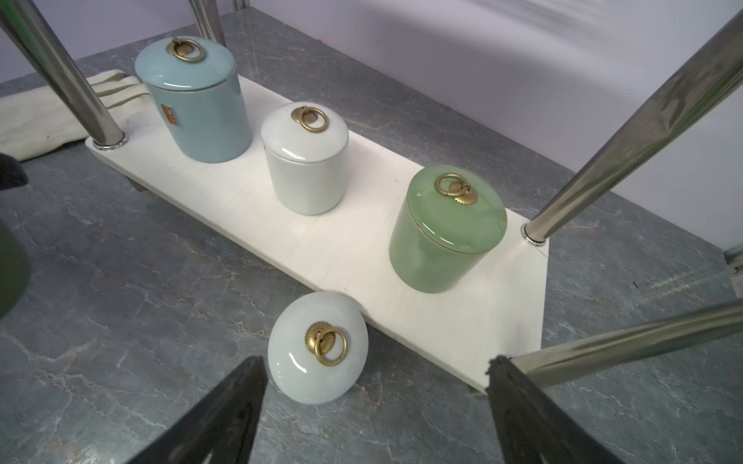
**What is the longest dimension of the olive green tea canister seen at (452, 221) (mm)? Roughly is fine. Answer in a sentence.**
At its longest, the olive green tea canister seen at (452, 221) measures roughly 108 mm.

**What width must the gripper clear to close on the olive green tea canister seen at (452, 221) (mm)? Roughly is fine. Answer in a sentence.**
The olive green tea canister seen at (452, 221) is approximately 72 mm in width.

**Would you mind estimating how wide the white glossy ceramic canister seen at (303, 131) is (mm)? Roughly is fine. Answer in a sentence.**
The white glossy ceramic canister seen at (303, 131) has a width of 70 mm.

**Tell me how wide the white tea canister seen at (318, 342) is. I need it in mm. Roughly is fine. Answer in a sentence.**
Measured across, the white tea canister seen at (318, 342) comes to 74 mm.

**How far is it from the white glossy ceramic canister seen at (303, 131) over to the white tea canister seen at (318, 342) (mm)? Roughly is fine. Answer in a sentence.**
The real-world distance between the white glossy ceramic canister seen at (303, 131) and the white tea canister seen at (318, 342) is approximately 154 mm.

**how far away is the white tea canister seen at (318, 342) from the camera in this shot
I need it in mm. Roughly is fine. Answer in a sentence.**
From the viewpoint of this photo, the white tea canister seen at (318, 342) is 185 mm away.

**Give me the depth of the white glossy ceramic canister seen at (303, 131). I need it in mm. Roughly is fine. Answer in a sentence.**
In camera coordinates, the white glossy ceramic canister seen at (303, 131) has a depth of 214 mm.

